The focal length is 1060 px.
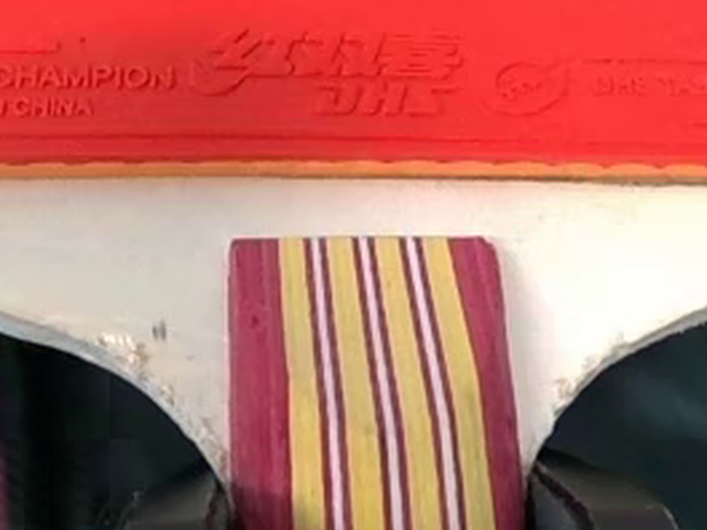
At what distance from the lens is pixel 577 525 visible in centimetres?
7.5

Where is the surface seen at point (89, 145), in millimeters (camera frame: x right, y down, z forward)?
(-26, -12, 105)

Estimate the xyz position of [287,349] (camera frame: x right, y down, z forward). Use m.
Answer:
(-0.006, 0.007, 0.092)

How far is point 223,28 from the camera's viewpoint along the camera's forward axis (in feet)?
0.363

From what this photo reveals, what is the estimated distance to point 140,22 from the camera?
0.360 ft

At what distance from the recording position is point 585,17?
117mm

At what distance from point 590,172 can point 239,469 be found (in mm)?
50

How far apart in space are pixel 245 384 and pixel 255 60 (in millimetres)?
37

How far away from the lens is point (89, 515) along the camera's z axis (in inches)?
4.64

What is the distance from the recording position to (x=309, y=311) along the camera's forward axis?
0.311ft

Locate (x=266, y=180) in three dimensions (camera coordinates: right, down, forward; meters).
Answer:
(-0.009, -0.008, 0.106)

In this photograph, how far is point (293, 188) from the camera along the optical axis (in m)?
0.106

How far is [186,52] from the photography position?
11.0 centimetres

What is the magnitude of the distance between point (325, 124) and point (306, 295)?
21mm

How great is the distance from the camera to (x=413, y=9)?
0.375 feet

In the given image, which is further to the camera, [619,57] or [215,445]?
[619,57]

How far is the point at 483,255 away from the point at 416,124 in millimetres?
17

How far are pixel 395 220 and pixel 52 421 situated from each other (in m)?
0.048

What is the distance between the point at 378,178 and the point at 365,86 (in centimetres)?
1.0
